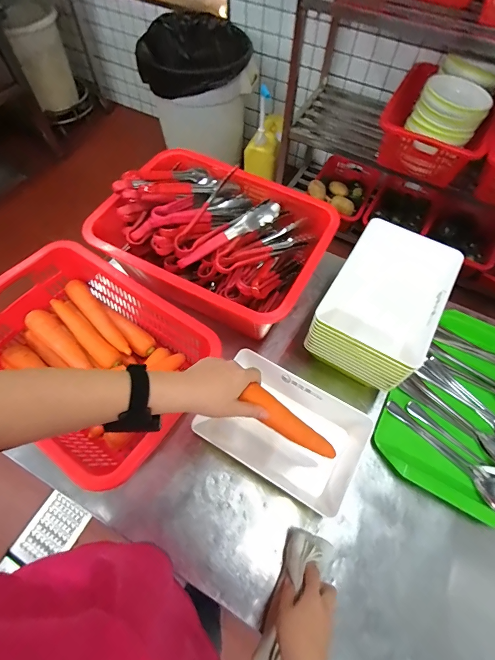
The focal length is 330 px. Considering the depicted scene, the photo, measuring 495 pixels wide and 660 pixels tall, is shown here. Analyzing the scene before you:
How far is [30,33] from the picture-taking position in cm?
175.2

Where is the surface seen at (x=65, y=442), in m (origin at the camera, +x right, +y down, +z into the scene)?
(-0.310, 0.193, 0.564)

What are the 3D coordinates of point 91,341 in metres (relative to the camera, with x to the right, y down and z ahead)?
(-0.327, 0.024, 0.691)

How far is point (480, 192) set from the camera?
1.274m

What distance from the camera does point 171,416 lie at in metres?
0.539

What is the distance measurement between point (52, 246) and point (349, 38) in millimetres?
1651

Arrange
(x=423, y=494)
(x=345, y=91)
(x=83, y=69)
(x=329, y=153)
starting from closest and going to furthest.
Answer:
(x=423, y=494) < (x=345, y=91) < (x=329, y=153) < (x=83, y=69)

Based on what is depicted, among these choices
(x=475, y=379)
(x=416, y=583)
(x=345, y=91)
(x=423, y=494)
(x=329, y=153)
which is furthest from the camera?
(x=329, y=153)

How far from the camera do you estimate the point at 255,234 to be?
716 mm

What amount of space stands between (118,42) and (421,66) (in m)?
1.882

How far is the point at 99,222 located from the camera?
0.707 meters

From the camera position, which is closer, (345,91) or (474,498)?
(474,498)

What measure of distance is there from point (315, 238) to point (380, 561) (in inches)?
24.31

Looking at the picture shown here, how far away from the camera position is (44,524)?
4.037ft

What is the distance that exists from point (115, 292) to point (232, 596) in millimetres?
669

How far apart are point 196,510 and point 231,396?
301 mm

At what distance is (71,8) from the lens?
197.2 centimetres

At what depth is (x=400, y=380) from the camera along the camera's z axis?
1.975 feet

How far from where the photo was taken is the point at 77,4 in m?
1.958

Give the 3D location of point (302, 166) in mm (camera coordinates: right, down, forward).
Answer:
(329, -972, 1959)

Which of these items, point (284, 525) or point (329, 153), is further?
point (329, 153)

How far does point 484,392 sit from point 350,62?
1.646m

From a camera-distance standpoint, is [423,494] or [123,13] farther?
[123,13]
